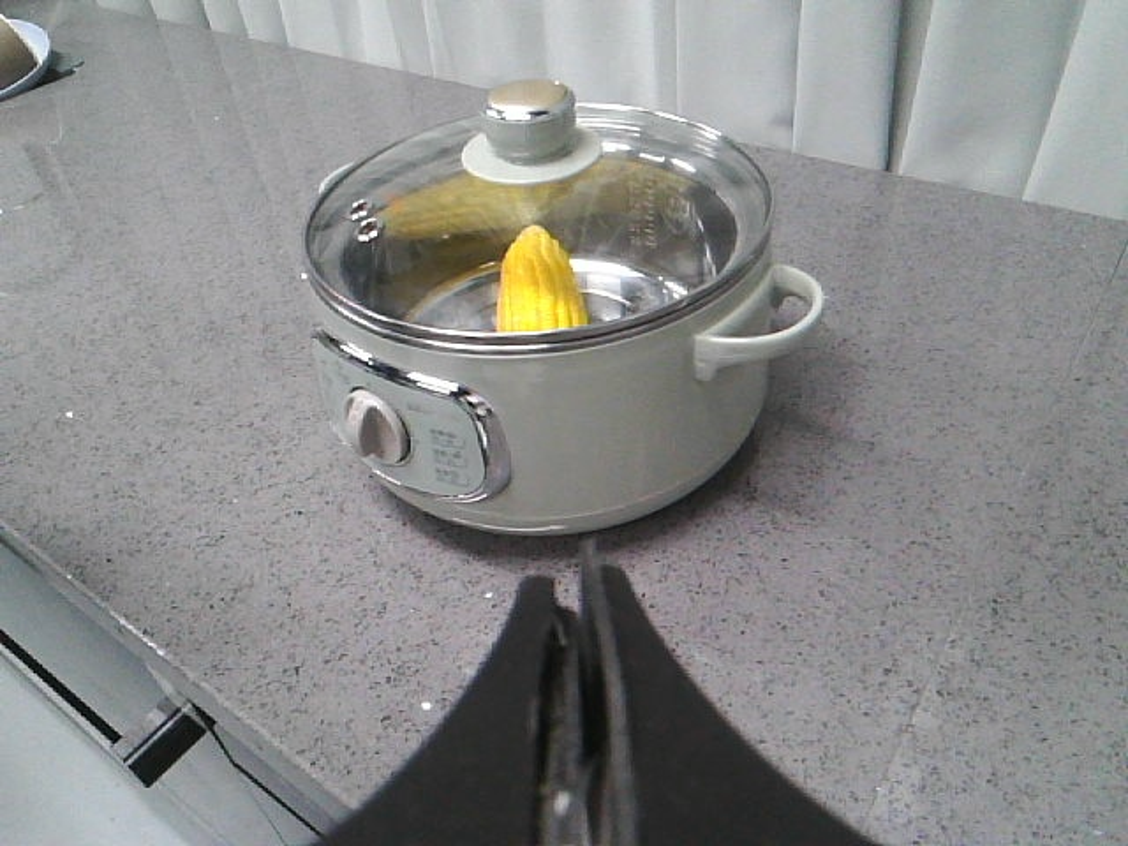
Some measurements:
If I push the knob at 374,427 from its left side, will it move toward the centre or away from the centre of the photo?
toward the centre

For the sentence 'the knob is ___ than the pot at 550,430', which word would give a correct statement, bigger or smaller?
smaller

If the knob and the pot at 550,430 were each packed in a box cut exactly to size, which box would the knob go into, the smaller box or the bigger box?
the smaller box

